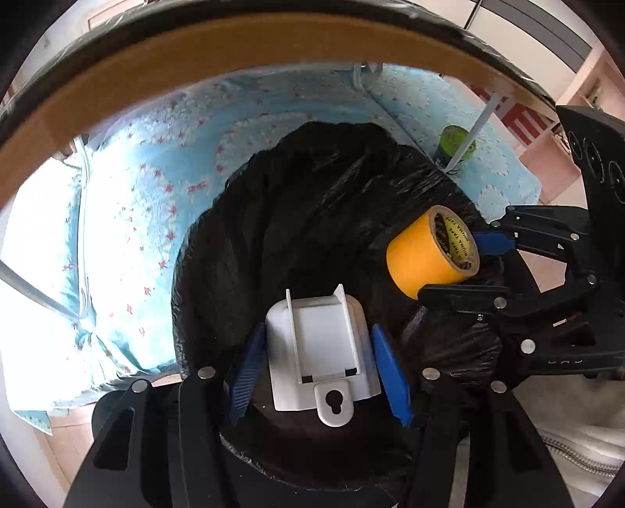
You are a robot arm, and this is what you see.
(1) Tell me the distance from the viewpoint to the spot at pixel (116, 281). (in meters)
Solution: 0.24 metres
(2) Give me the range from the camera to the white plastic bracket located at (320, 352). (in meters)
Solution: 0.10 metres
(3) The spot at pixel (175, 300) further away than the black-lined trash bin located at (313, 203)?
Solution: no
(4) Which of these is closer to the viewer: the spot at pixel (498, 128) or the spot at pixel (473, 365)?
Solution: the spot at pixel (473, 365)
